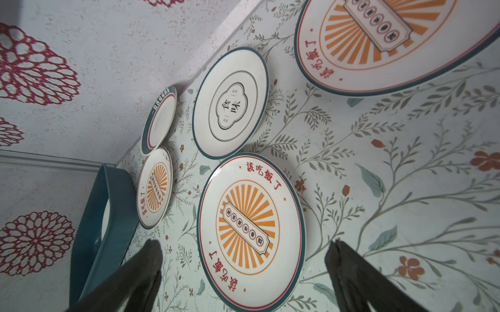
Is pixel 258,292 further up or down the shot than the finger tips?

down

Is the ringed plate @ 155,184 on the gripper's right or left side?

left

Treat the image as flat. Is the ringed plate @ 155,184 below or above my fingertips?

above

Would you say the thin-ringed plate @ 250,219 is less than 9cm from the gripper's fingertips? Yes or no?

no

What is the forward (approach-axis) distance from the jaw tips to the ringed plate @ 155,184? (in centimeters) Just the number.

29.0

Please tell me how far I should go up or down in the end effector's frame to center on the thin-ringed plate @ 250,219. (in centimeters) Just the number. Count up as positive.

-9.4

